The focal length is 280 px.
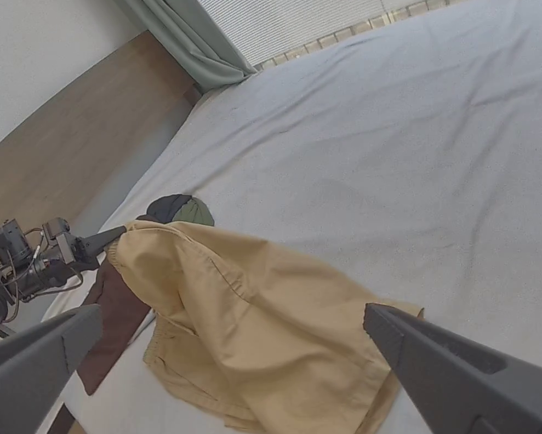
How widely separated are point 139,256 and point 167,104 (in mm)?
1128

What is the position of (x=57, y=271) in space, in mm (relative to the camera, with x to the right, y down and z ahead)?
(-309, 93, 350)

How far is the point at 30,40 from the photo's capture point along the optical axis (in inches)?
29.07

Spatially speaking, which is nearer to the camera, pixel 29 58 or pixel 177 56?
pixel 29 58

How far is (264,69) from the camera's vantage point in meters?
1.347

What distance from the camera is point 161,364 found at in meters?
0.451

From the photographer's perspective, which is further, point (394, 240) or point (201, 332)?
point (394, 240)

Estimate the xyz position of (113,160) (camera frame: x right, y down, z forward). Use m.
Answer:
(-0.648, -0.220, 1.044)

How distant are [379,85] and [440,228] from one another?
47.5cm

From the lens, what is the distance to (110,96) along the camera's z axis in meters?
1.029

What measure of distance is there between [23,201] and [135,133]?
1.839 feet

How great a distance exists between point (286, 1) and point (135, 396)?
4.835 ft

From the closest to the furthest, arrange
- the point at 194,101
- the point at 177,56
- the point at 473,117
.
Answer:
the point at 473,117, the point at 177,56, the point at 194,101

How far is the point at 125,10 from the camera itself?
1.060 meters

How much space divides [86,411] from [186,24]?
1.462m

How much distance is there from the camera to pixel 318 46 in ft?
3.932

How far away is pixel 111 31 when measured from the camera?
40.71 inches

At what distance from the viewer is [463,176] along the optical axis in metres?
0.410

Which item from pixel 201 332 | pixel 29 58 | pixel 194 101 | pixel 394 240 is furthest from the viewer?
pixel 194 101

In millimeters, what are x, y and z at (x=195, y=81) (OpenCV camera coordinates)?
(-408, -742, 1414)

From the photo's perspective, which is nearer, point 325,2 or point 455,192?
point 455,192

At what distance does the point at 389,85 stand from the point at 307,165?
31.8 cm

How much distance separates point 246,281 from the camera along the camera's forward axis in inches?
15.87
